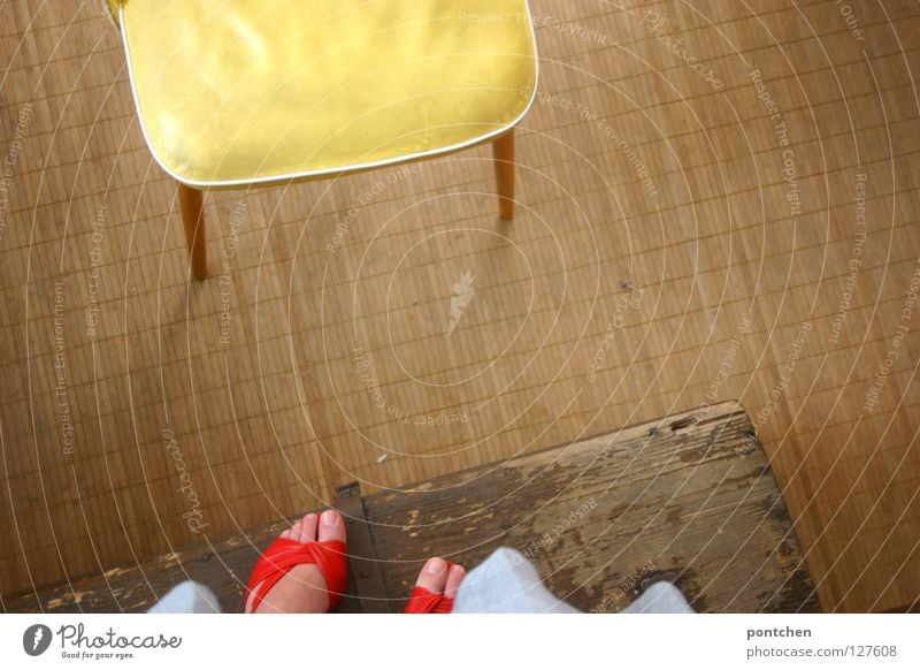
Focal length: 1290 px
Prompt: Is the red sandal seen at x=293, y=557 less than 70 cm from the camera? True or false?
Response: False.

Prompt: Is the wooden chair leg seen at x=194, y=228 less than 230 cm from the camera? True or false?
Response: True.

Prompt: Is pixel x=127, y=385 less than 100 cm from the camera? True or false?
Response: False.

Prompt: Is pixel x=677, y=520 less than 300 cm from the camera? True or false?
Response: True.

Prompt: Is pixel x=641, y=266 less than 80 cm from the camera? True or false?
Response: False.

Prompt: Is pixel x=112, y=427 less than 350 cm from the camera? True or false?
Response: True.

